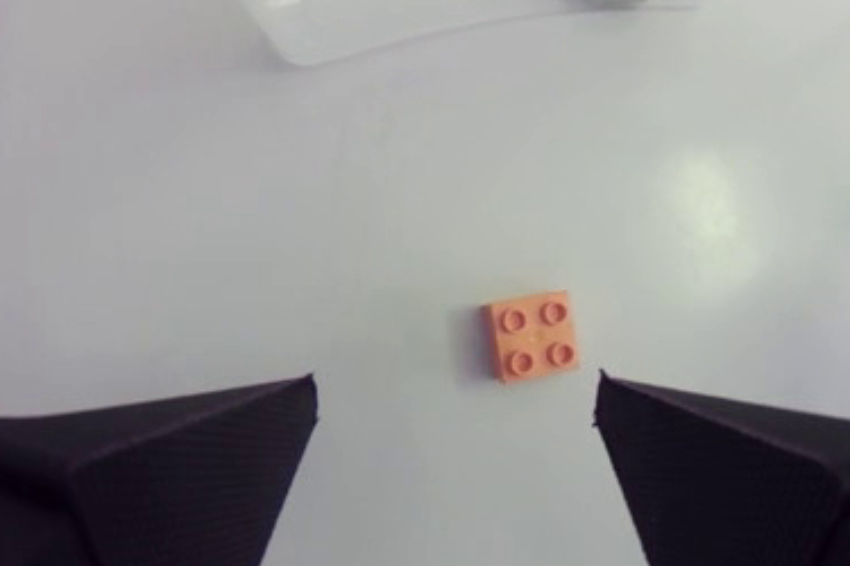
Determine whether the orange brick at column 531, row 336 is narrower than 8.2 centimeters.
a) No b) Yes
b
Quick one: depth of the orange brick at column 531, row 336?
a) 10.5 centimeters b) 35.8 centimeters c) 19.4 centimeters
c
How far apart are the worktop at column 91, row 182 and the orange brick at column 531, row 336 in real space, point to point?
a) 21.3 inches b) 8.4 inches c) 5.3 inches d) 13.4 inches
b
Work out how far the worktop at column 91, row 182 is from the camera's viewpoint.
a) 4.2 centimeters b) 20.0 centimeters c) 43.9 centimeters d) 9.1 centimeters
b
